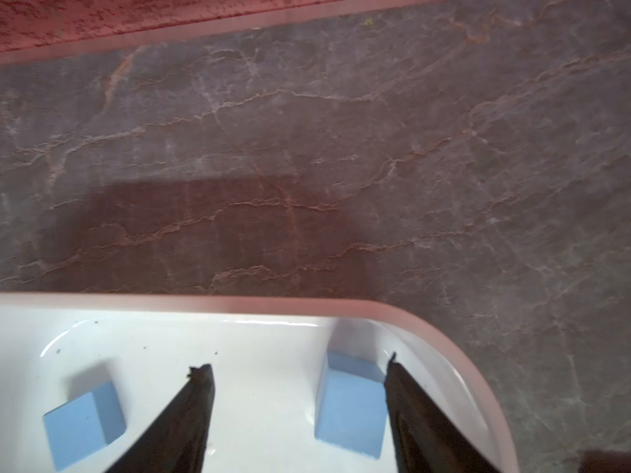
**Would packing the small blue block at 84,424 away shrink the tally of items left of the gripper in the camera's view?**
Yes

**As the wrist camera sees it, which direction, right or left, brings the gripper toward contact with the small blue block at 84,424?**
Left

